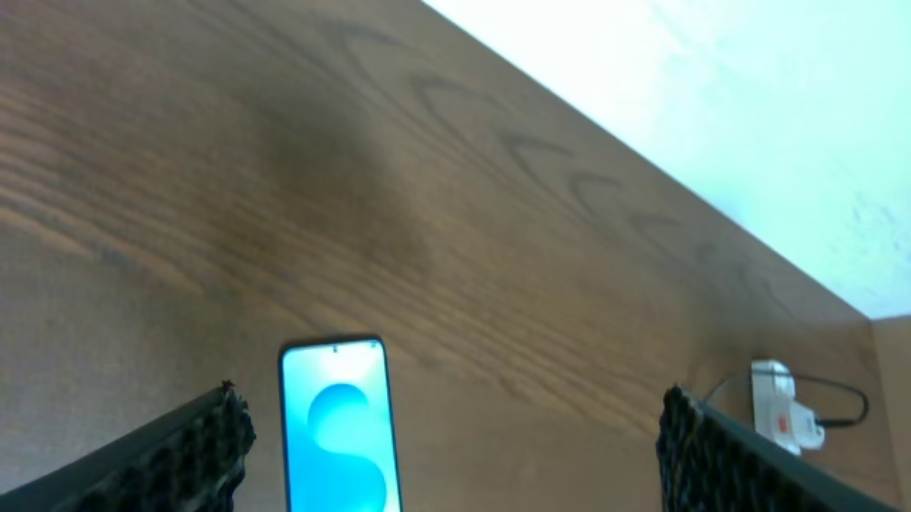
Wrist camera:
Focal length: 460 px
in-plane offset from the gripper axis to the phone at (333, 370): Left: 87 mm and down: 140 mm.
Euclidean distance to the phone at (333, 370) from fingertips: 245 mm.
